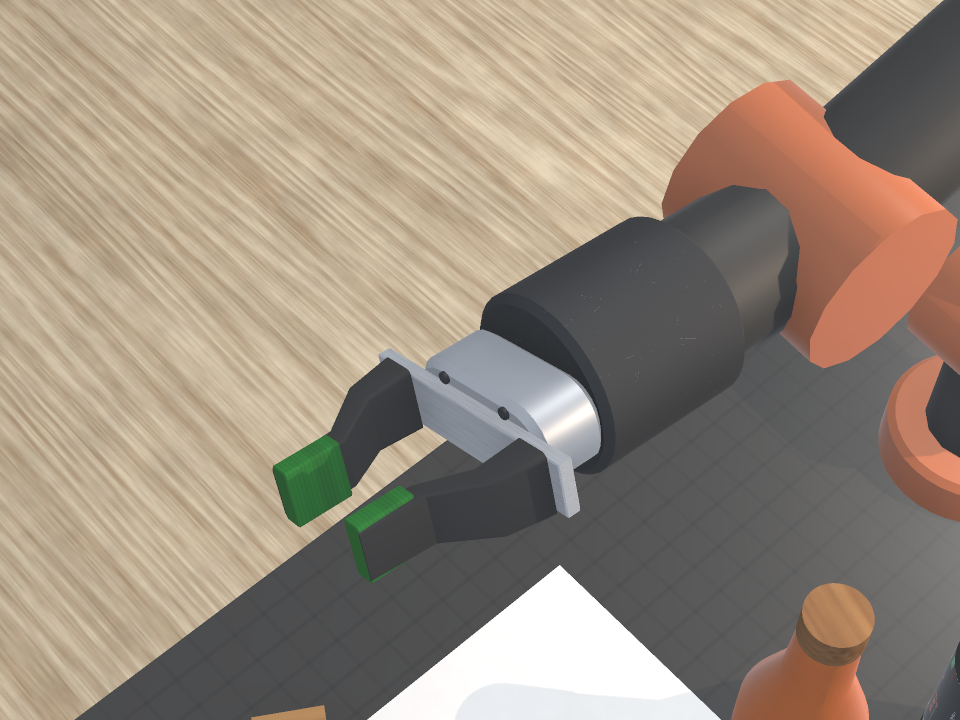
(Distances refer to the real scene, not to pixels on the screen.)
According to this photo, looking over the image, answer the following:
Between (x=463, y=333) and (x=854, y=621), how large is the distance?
48.28 inches

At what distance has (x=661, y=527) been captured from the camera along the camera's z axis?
3.384 feet

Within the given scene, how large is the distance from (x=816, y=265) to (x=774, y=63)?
62.16 inches

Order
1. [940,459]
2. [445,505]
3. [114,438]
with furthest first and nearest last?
[114,438] → [940,459] → [445,505]

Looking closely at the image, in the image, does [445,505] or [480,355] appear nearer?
[445,505]

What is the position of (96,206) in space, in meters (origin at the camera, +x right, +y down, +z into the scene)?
(-0.439, -0.176, 2.045)

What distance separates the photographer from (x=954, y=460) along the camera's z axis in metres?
1.019

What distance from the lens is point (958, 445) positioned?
101.3cm

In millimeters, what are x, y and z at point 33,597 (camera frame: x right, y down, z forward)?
(-438, 233, 1752)

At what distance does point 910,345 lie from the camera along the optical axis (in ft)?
3.639

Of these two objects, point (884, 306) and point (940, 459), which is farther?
point (940, 459)

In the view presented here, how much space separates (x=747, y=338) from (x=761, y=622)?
1.217ft

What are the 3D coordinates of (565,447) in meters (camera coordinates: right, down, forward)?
(0.029, 0.030, 0.612)

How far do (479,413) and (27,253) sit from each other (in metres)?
1.480

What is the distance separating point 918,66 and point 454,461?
17.67 inches

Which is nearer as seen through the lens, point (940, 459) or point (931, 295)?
point (931, 295)

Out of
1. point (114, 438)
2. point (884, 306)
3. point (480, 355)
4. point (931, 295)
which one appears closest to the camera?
point (480, 355)

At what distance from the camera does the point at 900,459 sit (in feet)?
3.374

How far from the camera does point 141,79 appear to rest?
2.163m

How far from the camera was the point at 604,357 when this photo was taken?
0.617m

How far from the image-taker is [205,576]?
5.800 ft

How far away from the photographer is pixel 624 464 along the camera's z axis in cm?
105.6

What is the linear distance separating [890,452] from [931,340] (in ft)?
0.320
